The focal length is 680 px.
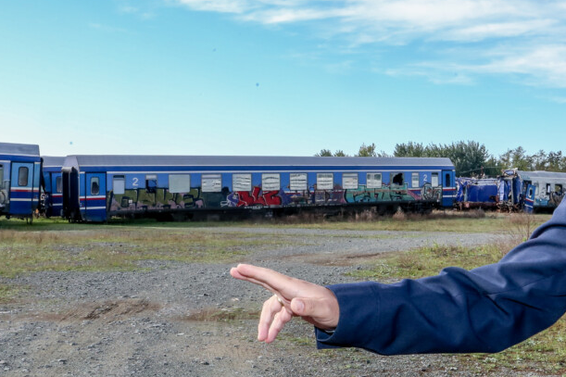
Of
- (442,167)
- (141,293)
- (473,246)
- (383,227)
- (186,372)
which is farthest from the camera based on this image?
(442,167)

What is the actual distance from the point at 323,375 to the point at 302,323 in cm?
205

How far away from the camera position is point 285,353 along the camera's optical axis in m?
7.06

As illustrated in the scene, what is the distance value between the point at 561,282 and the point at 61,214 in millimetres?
33317

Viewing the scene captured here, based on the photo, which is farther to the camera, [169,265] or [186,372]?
[169,265]

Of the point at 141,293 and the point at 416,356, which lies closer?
the point at 416,356

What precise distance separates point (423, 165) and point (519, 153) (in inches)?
1093

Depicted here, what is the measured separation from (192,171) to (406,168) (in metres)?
11.5

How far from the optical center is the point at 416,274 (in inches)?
490

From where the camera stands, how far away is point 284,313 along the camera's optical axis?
6.27 feet

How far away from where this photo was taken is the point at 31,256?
53.3 ft

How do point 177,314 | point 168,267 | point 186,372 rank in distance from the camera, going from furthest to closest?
1. point 168,267
2. point 177,314
3. point 186,372

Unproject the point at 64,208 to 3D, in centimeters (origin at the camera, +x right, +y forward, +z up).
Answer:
(-980, 3244, -90)

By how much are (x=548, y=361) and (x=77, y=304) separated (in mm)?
6546

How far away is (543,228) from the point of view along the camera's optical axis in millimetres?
1986

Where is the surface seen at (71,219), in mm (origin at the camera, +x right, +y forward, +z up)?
(-9292, 31826, -1381)

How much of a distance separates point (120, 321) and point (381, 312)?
7442 millimetres

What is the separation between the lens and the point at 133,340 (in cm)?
777

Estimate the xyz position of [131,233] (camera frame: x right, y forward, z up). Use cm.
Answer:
(-495, 2341, -149)

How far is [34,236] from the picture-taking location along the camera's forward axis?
69.4ft

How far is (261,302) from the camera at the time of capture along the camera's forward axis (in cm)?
981

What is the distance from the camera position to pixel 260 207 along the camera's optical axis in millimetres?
31932

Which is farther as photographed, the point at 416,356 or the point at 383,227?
the point at 383,227
